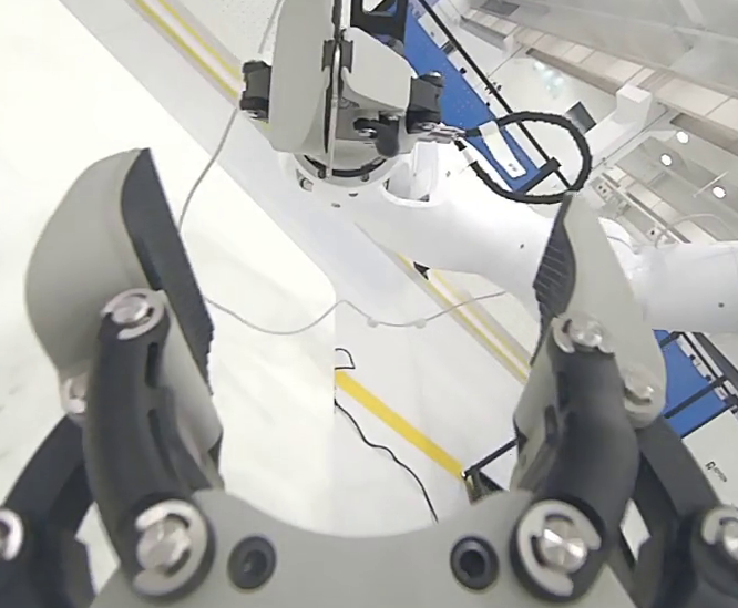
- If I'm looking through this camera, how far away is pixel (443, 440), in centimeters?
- about 241.1 cm
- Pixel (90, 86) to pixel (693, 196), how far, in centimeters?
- about 774.4 cm
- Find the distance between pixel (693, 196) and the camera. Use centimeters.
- about 665.9 cm
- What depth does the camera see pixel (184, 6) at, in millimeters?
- about 2544 mm
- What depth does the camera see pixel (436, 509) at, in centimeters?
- about 199.2 cm
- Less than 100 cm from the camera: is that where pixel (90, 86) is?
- yes
